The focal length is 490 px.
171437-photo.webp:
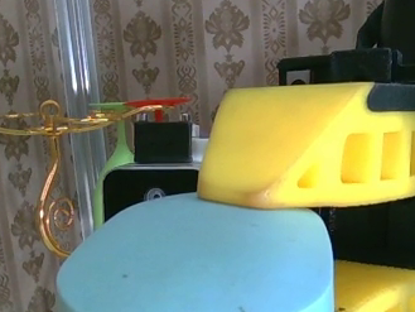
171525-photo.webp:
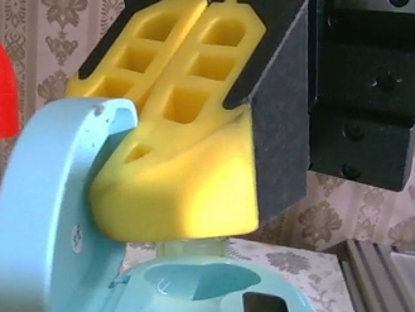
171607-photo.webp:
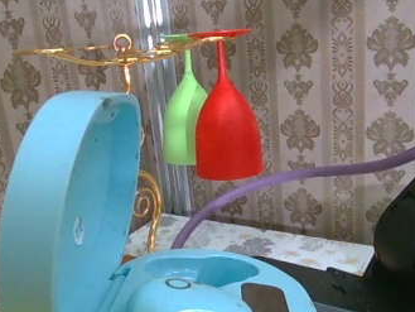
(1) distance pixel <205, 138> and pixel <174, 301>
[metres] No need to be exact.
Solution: 0.51 meters.
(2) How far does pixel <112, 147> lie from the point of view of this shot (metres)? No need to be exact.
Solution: 0.10 meters.
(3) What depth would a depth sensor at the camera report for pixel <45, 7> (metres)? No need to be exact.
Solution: 0.70 meters.
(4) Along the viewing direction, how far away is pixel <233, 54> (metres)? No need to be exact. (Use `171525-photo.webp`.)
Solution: 0.11 meters.
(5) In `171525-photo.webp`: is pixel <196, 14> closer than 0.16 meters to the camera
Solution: Yes.
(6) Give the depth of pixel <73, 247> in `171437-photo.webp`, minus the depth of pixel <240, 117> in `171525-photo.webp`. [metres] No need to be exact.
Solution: 0.74 meters.
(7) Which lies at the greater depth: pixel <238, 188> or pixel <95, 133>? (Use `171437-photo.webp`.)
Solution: Pixel <95, 133>.
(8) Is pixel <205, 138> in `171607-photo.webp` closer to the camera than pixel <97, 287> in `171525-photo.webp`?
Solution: No.
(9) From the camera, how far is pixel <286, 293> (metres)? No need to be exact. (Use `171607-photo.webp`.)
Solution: 0.09 meters.
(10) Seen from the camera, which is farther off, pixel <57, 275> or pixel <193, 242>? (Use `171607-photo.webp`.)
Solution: Pixel <193, 242>.
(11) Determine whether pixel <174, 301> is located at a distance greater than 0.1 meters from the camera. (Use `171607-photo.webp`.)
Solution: No.
